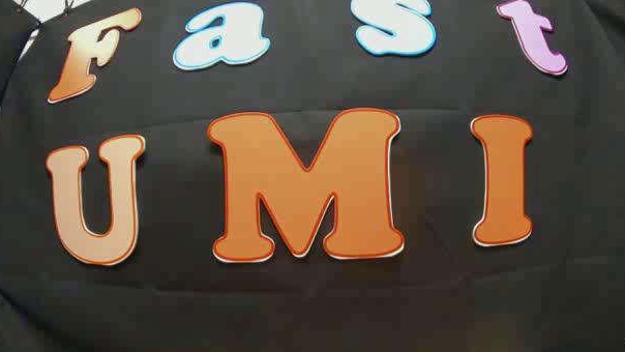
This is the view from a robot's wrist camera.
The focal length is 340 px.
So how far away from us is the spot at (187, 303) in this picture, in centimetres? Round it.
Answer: 62 cm.
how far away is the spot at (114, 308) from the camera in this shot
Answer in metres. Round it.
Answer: Somewhere near 0.62 m.
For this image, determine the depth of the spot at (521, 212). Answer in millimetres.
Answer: I'd estimate 624 mm.
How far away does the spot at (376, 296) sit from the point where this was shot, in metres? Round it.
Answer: About 0.62 m from the camera.
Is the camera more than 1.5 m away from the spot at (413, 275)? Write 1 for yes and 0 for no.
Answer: 0
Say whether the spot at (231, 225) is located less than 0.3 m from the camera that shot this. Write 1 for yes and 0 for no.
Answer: 0
